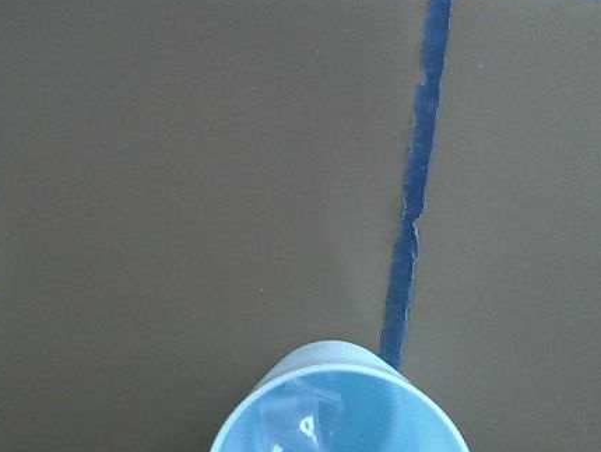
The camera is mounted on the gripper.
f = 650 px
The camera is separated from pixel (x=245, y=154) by 25.9 centimeters.
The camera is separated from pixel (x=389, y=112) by 25.7 centimeters.
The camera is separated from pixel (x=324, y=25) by 25.7 centimeters.
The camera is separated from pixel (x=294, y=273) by 26.1 centimeters.
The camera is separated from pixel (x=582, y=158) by 25.7 centimeters.
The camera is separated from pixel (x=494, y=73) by 25.6 centimeters.
